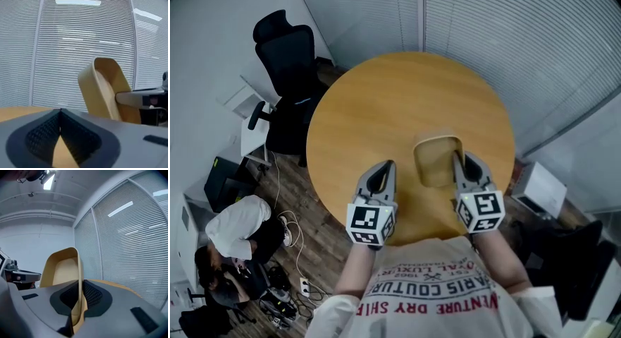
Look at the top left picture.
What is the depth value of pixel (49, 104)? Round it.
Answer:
I'd say 33 inches.
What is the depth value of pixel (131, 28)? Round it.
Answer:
I'd say 34 inches.
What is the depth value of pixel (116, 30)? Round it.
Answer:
I'd say 33 inches.
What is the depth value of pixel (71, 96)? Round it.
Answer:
I'd say 34 inches.
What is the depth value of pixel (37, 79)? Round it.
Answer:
I'd say 31 inches.
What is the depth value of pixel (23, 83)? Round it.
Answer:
I'd say 31 inches.
